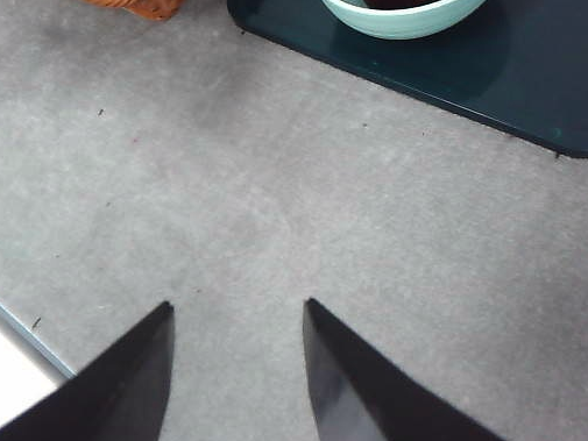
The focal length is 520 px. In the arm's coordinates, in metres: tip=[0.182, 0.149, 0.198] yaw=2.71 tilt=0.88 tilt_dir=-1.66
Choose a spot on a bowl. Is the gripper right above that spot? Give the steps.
Bowl: pixel (402, 20)
Spot straight below the gripper: (364, 385)
Gap right in the picture ≈ 0.047 m
Gap up in the picture ≈ 0.176 m
Picture right, in the arm's axes = (cos(yaw), sin(yaw)) = (cos(2.71), sin(2.71)) = (-0.908, 0.418)
Picture up, in the arm's axes = (-sin(yaw), cos(yaw)) = (-0.418, -0.908)
Move = gap right × picture right + gap up × picture up = 0.047 × (-0.908, 0.418) + 0.176 × (-0.418, -0.908) = (-0.116, -0.140) m
Target = tip + move = (0.182, 0.149) + (-0.116, -0.140) = (0.066, 0.009) m
Length of the move = √((-0.116)² + (-0.140)²) = 0.182 m
Lined up (within 0.02 m)? 0.182 ≥ 0.02, so no
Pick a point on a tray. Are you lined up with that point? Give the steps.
Tray: pixel (508, 77)
Spot straight below the gripper: (364, 385)
Gap right in the picture ≈ 0.098 m
Gap up in the picture ≈ 0.162 m
Picture right, in the arm's axes = (cos(yaw), sin(yaw)) = (cos(2.71), sin(2.71)) = (-0.908, 0.418)
Picture up, in the arm's axes = (-sin(yaw), cos(yaw)) = (-0.418, -0.908)
Move = gap right × picture right + gap up × picture up = 0.098 × (-0.908, 0.418) + 0.162 × (-0.418, -0.908) = (-0.157, -0.106) m
Target = tip + move = (0.182, 0.149) + (-0.157, -0.106) = (0.025, 0.043) m
Length of the move = √((-0.157)² + (-0.106)²) = 0.189 m
Lined up (within 0.02 m)? 0.189 ≥ 0.02, so no
